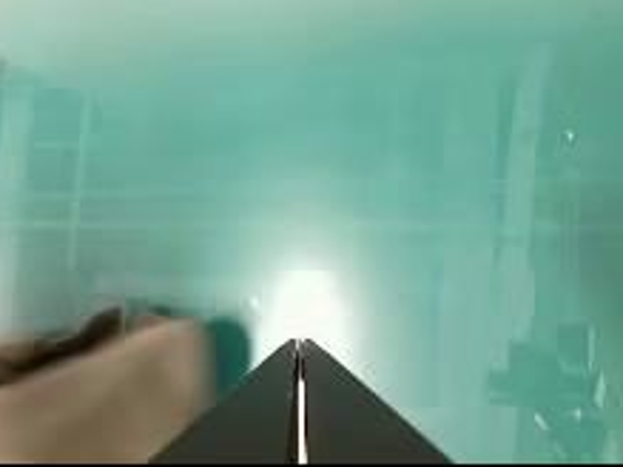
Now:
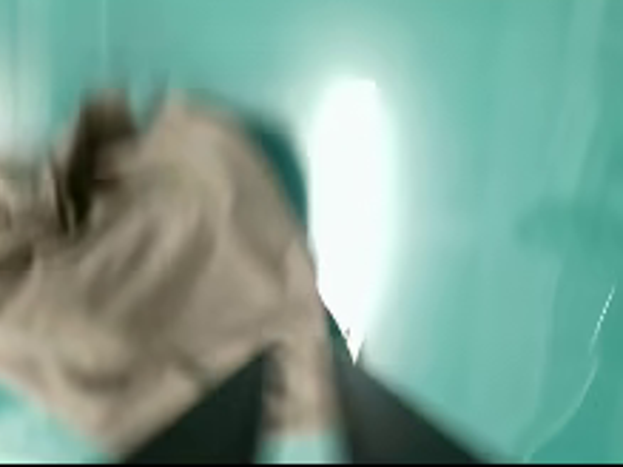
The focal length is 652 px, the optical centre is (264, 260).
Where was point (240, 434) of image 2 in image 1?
on the gripper
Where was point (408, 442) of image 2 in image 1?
on the gripper
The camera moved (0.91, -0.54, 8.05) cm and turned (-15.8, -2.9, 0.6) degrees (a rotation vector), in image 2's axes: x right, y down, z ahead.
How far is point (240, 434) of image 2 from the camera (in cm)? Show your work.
Same point in image 1: it moves with the camera, so can't triangulate
Depth ≈ 11.3 cm
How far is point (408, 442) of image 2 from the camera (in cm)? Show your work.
Same point in image 1: it moves with the camera, so can't triangulate
Depth ≈ 10.9 cm
